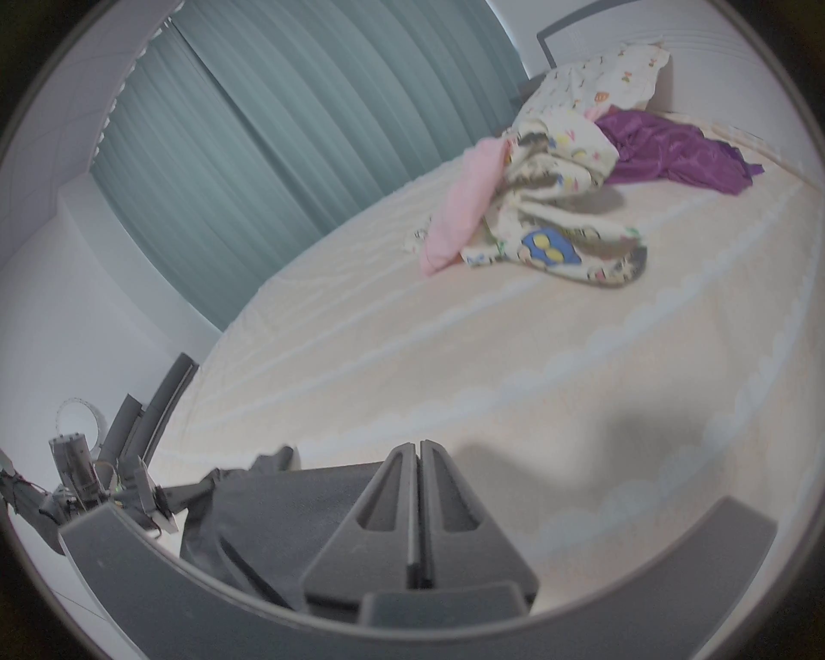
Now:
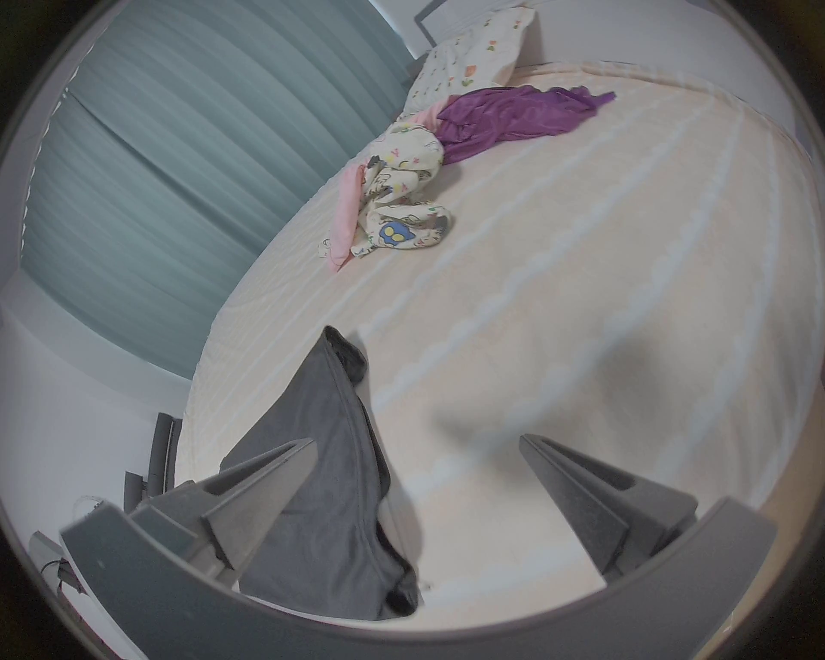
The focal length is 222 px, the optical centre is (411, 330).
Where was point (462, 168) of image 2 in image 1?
[622, 194]
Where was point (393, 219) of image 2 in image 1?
[550, 226]
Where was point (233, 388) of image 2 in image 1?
[250, 373]
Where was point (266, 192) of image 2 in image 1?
[350, 175]
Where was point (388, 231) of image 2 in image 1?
[540, 241]
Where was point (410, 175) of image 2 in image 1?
[582, 173]
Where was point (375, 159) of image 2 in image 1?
[535, 136]
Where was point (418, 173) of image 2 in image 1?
[591, 174]
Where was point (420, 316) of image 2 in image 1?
[606, 413]
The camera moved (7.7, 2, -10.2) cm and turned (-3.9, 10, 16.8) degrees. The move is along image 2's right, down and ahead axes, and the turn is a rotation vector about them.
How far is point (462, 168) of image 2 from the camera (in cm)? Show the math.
Match in image 1: (622, 194)
Lens distortion: too large to triangulate
Depth by eye ≈ 29.2 cm
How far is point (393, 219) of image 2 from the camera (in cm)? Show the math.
Match in image 1: (550, 226)
Lens distortion: too large to triangulate
Depth by eye ≈ 25.9 cm
